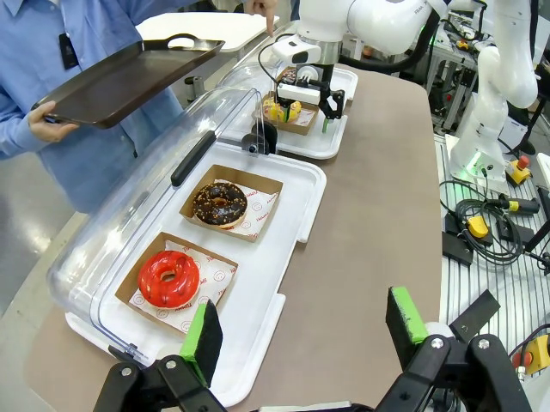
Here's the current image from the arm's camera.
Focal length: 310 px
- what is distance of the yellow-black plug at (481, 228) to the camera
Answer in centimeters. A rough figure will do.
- The depth is 68 centimeters.
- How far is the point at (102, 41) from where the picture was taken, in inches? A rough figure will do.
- The point at (102, 41) sits about 20 inches away.
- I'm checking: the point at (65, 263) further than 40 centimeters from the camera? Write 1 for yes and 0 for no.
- 0
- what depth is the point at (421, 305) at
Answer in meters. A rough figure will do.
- 0.44 meters from the camera.
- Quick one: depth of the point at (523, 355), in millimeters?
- 453 millimeters from the camera.
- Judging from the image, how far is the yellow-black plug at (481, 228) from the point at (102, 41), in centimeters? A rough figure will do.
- 98 centimeters or so.
